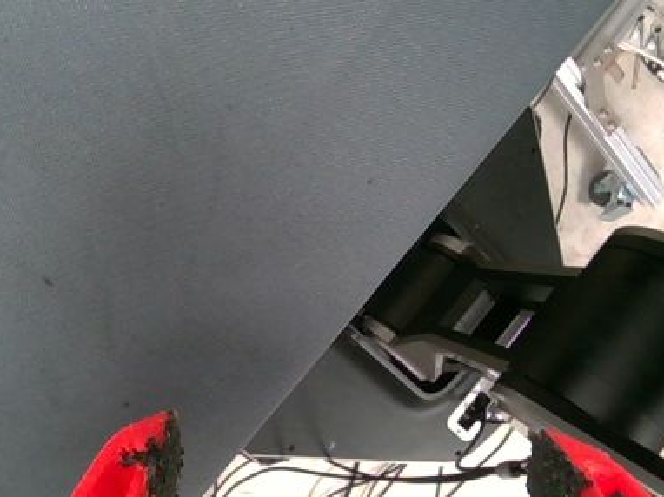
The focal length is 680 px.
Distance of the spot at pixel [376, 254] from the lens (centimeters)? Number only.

23.5

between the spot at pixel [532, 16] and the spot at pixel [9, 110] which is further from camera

spot at pixel [532, 16]

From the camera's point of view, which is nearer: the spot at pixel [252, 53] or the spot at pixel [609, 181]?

spot at pixel [252, 53]

